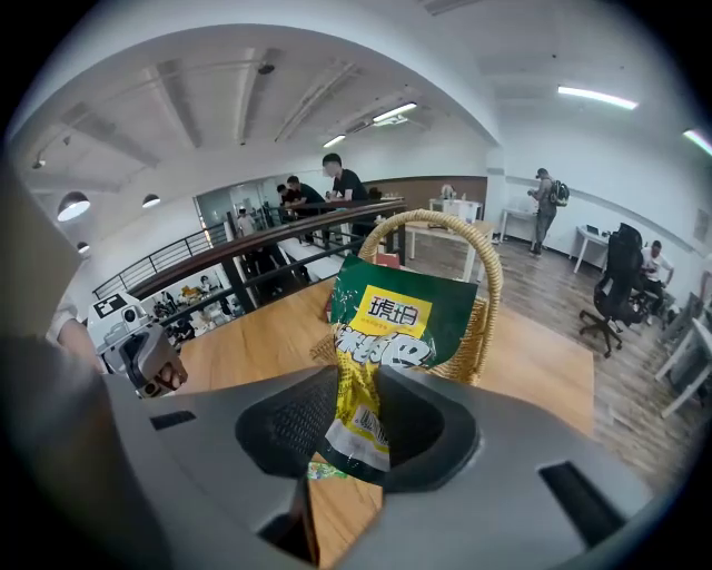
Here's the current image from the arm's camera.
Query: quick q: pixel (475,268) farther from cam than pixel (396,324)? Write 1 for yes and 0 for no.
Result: 1
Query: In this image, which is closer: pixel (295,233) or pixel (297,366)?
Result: pixel (297,366)
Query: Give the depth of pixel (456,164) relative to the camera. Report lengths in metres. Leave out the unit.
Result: 3.44
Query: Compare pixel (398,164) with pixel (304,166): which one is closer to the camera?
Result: pixel (398,164)
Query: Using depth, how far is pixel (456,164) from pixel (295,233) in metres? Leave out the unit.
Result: 4.81
